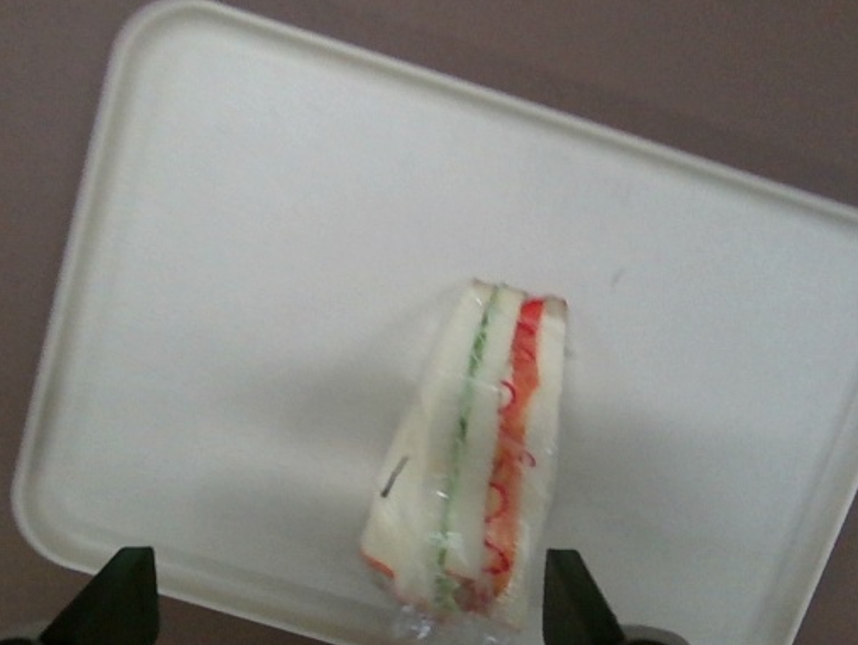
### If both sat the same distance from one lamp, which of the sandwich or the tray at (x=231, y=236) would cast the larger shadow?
The tray

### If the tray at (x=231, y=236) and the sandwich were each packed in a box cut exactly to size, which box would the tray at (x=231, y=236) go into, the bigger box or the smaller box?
The bigger box

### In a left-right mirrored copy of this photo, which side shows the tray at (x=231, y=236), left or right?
Right

